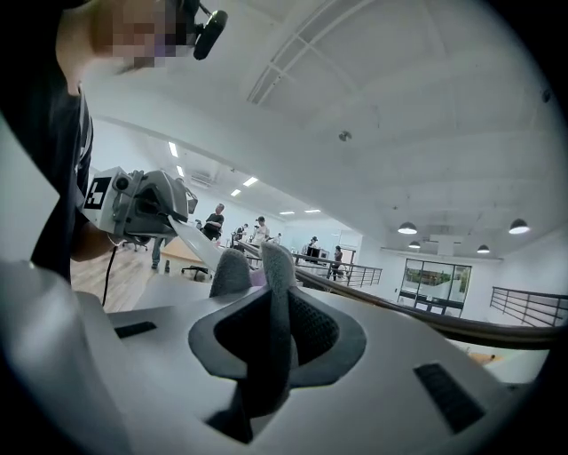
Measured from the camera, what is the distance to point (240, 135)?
78.74 inches

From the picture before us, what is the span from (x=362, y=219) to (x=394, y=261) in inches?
155.80

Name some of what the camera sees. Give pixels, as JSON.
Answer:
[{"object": "folded cloth", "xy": [265, 276]}, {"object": "plate", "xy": [192, 239]}]

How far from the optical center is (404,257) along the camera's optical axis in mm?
5260

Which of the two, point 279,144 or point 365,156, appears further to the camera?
point 365,156

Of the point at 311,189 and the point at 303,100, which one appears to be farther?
the point at 311,189

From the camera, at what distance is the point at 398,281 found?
17.053 feet

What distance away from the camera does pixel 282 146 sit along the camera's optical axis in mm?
2393

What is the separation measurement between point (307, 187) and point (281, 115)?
1.592 m

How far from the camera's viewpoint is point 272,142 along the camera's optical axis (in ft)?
7.527

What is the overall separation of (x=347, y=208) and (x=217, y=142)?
3514 mm

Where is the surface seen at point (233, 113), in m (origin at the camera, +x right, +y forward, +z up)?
(-0.808, 1.867, 1.888)

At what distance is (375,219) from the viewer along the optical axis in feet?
14.867

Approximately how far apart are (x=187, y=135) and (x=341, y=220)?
4.002m

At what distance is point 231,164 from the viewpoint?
209.9 centimetres

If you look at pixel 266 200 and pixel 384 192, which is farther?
pixel 266 200

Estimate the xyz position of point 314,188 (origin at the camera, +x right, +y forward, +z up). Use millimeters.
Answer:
(766, 2939, 770)

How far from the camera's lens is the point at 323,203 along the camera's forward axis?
3.147 meters
